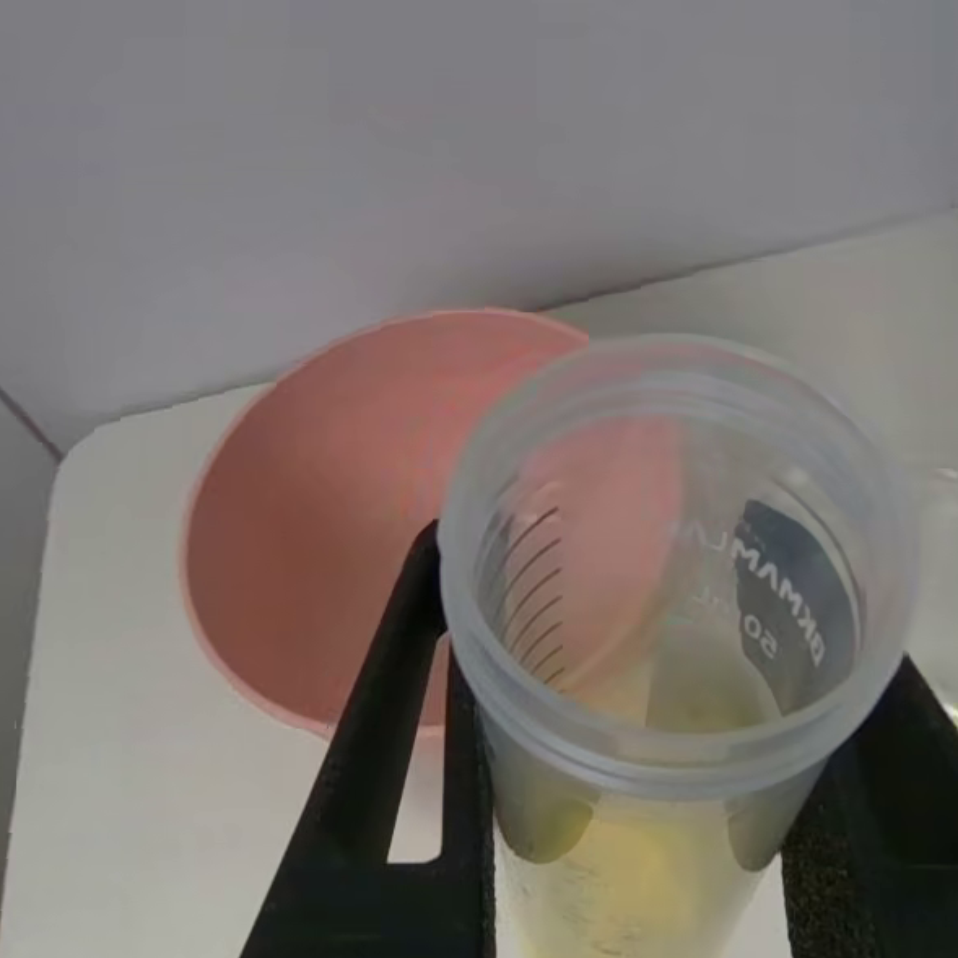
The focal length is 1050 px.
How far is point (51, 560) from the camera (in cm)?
43.0
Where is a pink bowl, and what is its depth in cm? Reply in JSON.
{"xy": [316, 498], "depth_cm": 36.3}
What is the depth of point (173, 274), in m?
0.396
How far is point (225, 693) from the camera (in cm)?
39.1
